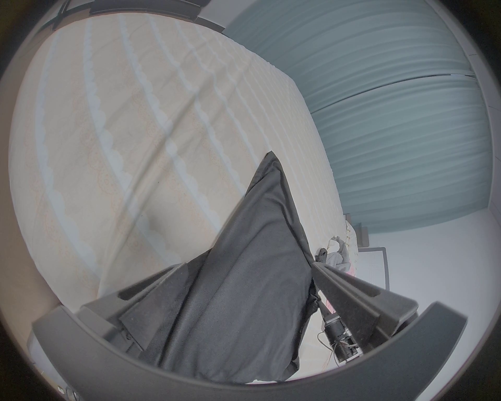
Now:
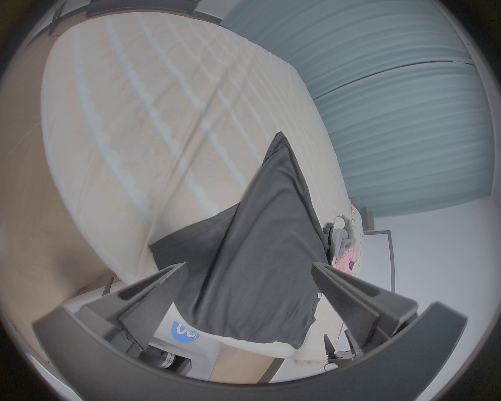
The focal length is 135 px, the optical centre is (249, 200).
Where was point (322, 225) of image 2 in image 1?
[315, 253]
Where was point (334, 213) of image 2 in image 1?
[329, 236]
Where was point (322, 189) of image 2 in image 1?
[317, 212]
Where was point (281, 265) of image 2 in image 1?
[264, 309]
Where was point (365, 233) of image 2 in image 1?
[359, 250]
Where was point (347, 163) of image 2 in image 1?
[343, 178]
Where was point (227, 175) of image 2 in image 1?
[196, 215]
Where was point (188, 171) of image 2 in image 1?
[142, 215]
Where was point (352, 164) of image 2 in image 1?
[348, 180]
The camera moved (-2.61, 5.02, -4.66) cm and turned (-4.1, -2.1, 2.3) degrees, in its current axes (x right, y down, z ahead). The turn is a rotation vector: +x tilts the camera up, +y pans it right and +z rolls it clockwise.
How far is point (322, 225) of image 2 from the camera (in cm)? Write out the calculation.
Same point in image 1: (315, 253)
Lens distortion: too large to triangulate
Depth ≈ 49.8 cm
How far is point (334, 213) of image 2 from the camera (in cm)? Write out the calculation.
Same point in image 1: (329, 236)
Lens distortion: too large to triangulate
Depth ≈ 67.7 cm
